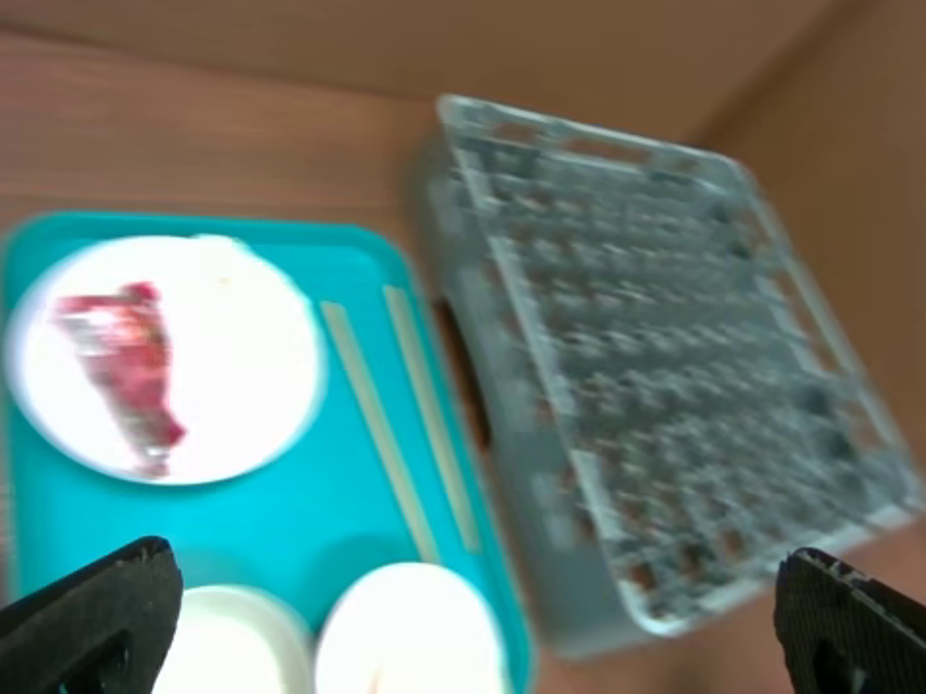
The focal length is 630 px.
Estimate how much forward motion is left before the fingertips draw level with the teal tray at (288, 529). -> The teal tray at (288, 529) is 0.258 m ahead.
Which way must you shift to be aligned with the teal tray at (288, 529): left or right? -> My answer: left.
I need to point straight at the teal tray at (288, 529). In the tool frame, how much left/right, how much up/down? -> Move 0.131 m to the left and 0.226 m down.
